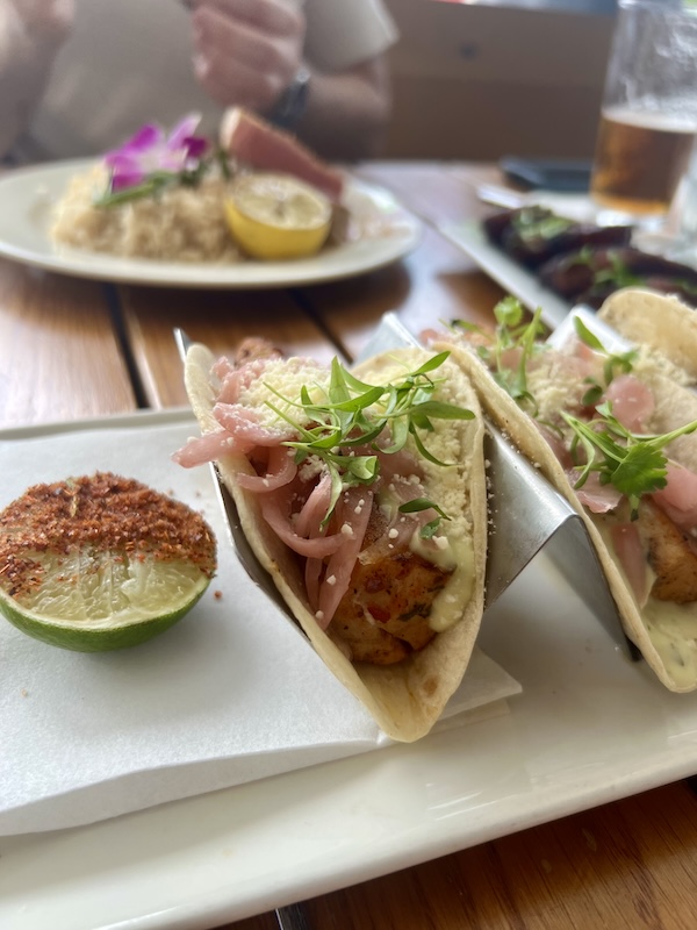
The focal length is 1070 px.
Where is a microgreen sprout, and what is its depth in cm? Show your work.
Position in the image: (366, 424)
Endpoints: (285, 443), (471, 410)
Span in pixels = √((471 − 285)² + (443 − 410)²) = 189 px
Physical span ≈ 5.7 cm
Distance = focal length × physical span ÷ span in pixels = 1070 × 5.7 ÷ 189 = 32.3 cm
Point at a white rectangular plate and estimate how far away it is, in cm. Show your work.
Position in the image: (507, 271)
Endpoints: (447, 222), (562, 319)
Span in pixels = √((562 − 447)² + (319 − 222)²) = 150 px
Physical span ≈ 7.7 cm
Distance = focal length × physical span ÷ span in pixels = 1070 × 7.7 ÷ 150 = 54.9 cm
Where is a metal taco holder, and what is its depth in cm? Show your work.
Position in the image: (509, 505)
Endpoints: (178, 348), (596, 553)
Span in pixels = √((596 − 178)² + (553 − 348)²) = 466 px
Physical span ≈ 13.9 cm
Distance = focal length × physical span ÷ span in pixels = 1070 × 13.9 ÷ 466 = 31.9 cm
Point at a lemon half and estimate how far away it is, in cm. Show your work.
Position in the image: (278, 216)
Endpoints: (224, 204), (329, 230)
Span in pixels = √((329 − 224)² + (230 − 204)²) = 108 px
Physical span ≈ 5.4 cm
Distance = focal length × physical span ÷ span in pixels = 1070 × 5.4 ÷ 108 = 53.5 cm
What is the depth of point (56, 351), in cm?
45.9
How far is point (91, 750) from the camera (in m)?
0.293
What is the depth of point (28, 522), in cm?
32.5
